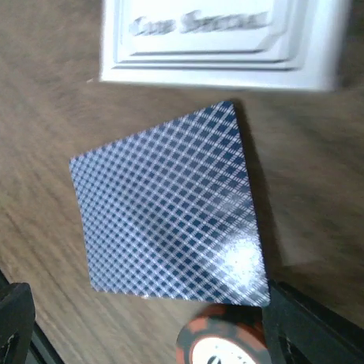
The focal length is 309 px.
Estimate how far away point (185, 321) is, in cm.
12.1
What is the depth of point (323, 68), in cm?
6.3
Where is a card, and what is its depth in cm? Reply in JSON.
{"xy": [168, 205], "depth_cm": 11.1}
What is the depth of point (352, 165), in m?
0.078
